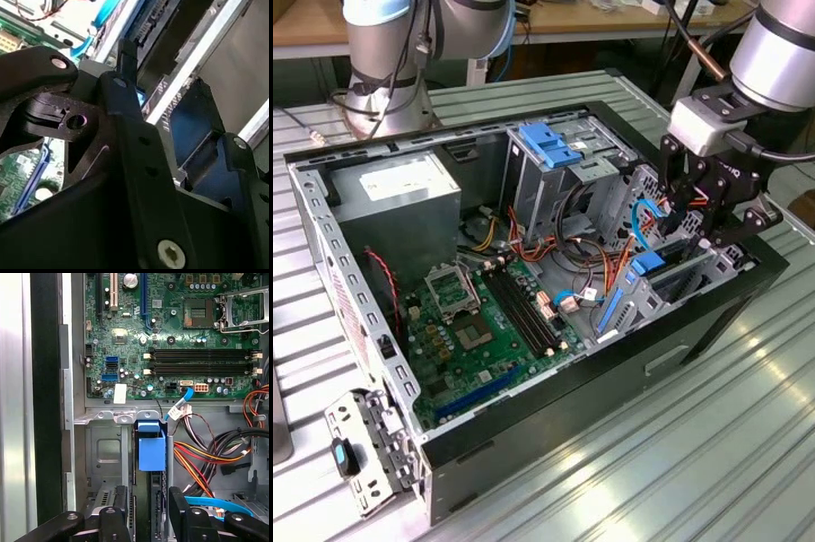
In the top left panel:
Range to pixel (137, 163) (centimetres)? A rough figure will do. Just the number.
8
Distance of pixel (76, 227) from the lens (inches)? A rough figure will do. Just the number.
3
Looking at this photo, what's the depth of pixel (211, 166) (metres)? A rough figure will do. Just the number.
0.12
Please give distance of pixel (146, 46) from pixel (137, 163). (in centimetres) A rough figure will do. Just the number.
10
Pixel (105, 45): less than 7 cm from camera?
no
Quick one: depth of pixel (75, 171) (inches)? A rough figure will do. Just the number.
4
